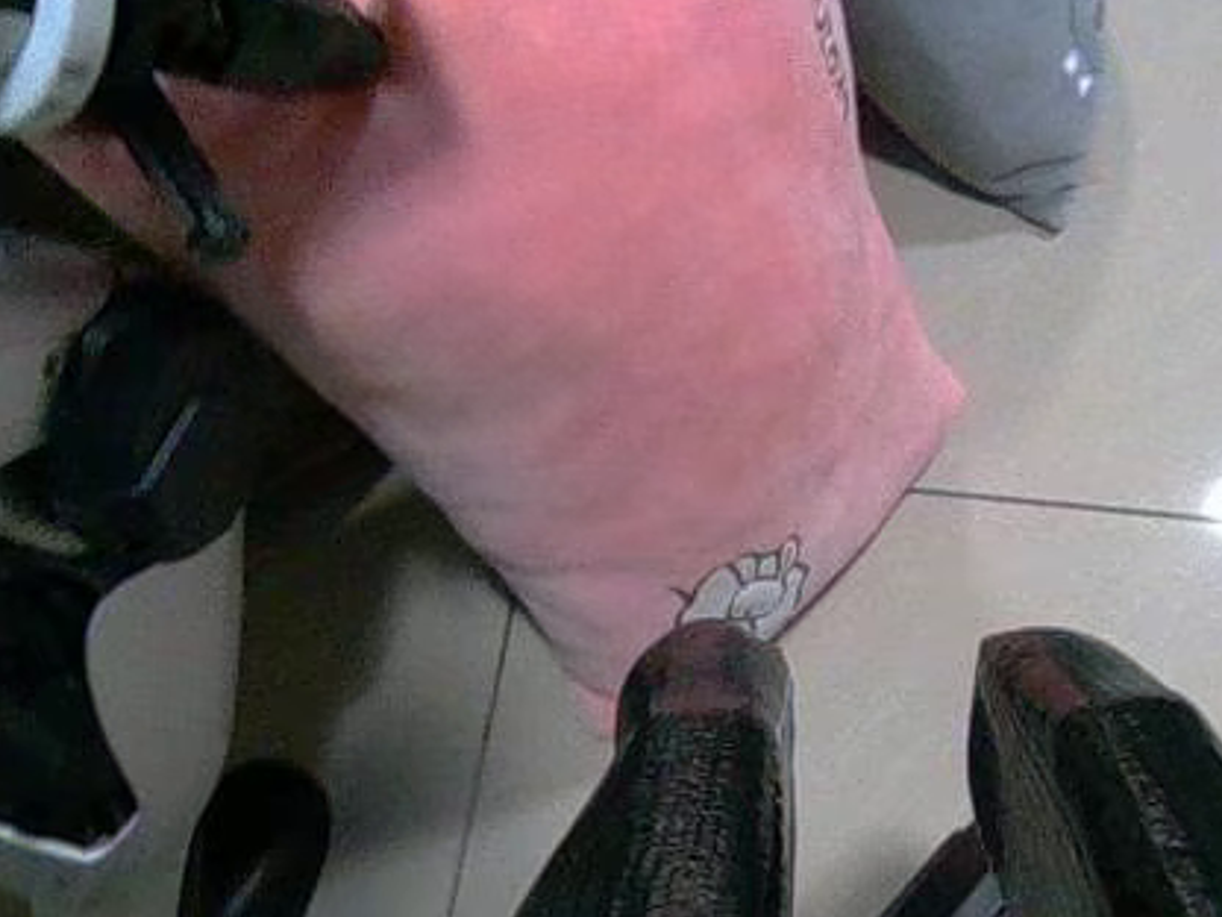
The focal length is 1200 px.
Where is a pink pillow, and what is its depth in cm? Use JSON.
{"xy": [583, 260], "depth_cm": 38.9}
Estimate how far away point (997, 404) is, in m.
0.651
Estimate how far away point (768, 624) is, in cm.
59.2
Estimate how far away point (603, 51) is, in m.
0.356
